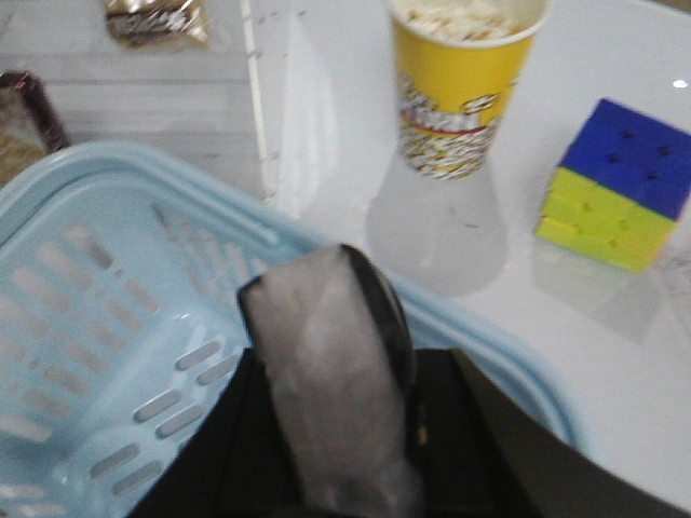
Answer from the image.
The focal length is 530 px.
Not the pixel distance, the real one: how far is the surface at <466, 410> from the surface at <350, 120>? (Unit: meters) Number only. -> 0.485
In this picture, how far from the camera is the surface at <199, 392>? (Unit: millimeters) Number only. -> 410
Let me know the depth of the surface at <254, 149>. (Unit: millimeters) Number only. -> 569
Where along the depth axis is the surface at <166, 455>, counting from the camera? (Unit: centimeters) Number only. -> 38.9
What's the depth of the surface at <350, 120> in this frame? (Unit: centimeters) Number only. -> 55.5
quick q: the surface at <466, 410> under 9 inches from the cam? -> yep
